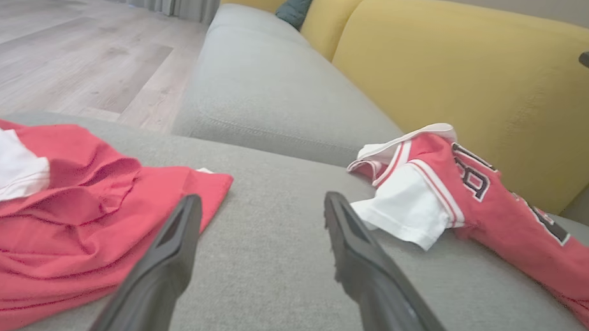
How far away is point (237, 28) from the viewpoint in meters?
1.380

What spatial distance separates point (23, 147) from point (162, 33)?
8.645 feet

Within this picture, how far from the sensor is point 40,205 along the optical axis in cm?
18.3

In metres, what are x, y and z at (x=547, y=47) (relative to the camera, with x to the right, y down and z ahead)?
(0.467, -0.219, 0.614)

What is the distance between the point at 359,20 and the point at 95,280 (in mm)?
1481

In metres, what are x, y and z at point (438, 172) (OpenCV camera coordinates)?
(0.157, 0.008, 0.358)

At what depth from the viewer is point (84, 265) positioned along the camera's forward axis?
0.171 meters

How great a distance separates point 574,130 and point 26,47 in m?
2.083

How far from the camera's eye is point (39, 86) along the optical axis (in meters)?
1.117

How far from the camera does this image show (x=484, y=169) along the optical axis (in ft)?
1.203

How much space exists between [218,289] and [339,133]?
1.635 feet

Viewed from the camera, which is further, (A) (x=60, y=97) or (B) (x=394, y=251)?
(A) (x=60, y=97)

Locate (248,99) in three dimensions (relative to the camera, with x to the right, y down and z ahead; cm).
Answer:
(-9.5, -13.7, 64.5)

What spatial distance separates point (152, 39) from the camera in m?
2.188

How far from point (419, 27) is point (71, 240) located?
3.458 feet

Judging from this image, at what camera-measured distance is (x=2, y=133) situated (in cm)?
22.1

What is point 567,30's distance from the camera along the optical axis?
623 mm

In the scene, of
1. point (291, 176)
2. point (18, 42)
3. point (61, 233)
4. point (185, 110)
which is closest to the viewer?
point (61, 233)

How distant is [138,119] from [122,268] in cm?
108.4

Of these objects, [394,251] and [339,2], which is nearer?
[394,251]

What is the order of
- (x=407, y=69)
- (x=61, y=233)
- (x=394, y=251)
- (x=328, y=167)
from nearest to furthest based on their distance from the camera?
(x=61, y=233) < (x=394, y=251) < (x=328, y=167) < (x=407, y=69)

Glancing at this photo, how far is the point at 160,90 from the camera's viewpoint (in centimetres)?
144.0

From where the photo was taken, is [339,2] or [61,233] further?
[339,2]
